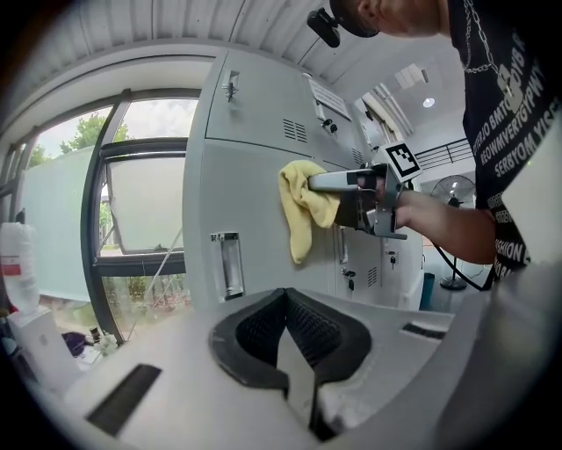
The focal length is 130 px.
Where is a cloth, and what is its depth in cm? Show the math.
Pixel: (303, 205)
Endpoints: (285, 214), (338, 204)
Apparent span = sqrt((338 - 285)^2 + (214 - 204)^2) = 54 px
Actual span: about 9.2 cm
Depth = focal length * actual span / apparent span = 130 * 9.2 / 54 = 22.1 cm
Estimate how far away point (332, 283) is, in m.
0.315
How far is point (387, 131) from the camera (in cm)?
353.5
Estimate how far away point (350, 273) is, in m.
0.318
